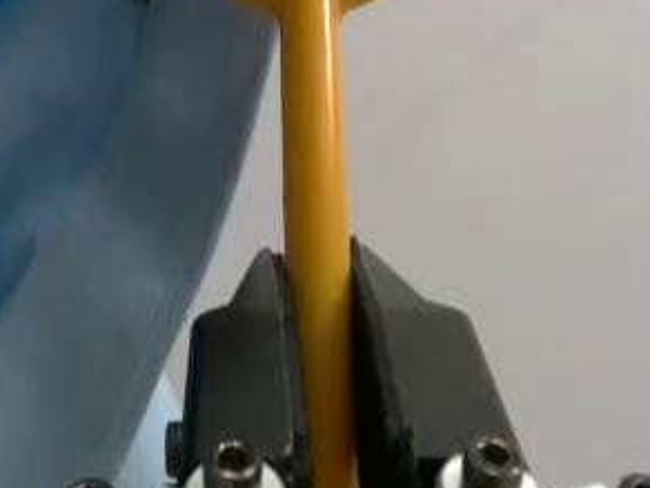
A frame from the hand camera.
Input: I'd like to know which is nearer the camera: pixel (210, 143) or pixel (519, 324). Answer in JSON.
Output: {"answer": "pixel (210, 143)"}
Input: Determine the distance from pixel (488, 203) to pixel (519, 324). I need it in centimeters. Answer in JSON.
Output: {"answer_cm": 8.5}
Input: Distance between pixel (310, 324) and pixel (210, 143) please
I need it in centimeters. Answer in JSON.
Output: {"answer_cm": 6.4}
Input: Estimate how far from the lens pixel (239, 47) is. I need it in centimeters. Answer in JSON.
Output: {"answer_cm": 16.8}
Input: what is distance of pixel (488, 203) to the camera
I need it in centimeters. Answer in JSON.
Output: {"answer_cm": 65.9}
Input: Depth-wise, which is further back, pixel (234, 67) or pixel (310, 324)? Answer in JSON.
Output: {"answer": "pixel (234, 67)"}
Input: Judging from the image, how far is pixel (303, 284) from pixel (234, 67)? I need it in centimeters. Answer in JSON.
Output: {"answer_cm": 6.2}
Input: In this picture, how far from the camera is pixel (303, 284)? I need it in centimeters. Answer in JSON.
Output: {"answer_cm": 12.2}
